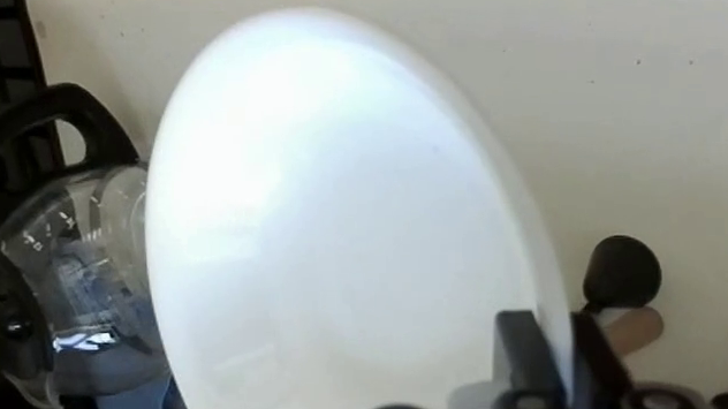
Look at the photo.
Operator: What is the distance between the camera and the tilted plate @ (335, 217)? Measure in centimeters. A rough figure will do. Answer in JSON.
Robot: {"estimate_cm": 24}
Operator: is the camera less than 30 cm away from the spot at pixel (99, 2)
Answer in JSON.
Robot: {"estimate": false}
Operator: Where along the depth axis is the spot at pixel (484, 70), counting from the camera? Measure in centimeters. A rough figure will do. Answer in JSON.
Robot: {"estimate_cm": 41}
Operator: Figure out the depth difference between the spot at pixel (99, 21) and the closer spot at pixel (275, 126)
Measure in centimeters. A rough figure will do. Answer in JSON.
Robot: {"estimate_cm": 39}
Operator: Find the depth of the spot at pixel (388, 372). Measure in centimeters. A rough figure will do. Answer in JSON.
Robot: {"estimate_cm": 24}
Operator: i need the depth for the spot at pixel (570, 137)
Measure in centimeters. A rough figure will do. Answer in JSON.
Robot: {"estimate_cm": 39}
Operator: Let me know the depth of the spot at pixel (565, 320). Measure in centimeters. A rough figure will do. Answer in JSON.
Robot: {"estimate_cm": 16}
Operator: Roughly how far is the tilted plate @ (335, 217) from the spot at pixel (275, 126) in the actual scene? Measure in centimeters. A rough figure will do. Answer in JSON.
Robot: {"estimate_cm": 3}
